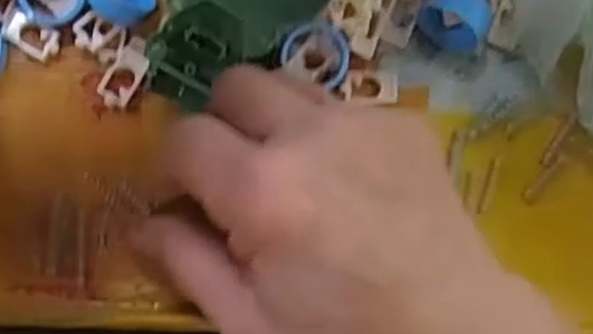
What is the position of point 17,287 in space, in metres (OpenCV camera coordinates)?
(-0.104, 0.045, 0.285)

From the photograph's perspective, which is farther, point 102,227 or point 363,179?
point 102,227

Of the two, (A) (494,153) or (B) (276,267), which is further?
(A) (494,153)

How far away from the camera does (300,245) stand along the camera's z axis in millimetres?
219

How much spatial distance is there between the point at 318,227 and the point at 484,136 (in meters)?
0.123

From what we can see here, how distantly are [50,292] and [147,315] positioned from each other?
0.038 meters

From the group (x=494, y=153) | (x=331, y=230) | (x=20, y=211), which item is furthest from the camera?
(x=494, y=153)

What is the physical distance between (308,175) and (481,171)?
0.405ft

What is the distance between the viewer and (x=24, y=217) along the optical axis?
28.3 centimetres

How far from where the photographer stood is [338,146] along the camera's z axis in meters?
0.225

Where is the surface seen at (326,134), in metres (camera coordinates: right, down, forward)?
(0.008, -0.009, 0.223)

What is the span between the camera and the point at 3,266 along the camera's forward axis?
0.933ft

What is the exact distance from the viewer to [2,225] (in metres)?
0.284

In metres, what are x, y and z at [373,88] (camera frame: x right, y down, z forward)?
(0.029, -0.030, 0.316)

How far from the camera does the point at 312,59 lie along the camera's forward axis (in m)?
0.312

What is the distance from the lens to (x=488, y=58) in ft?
1.070

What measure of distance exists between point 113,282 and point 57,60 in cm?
8.7

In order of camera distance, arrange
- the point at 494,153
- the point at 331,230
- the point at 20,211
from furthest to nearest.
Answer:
the point at 494,153 → the point at 20,211 → the point at 331,230

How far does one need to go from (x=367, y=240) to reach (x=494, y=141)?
0.113m

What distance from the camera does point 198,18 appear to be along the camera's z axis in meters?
0.289

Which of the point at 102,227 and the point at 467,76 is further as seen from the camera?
the point at 467,76

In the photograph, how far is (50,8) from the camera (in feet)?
0.972

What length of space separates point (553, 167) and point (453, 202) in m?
0.089
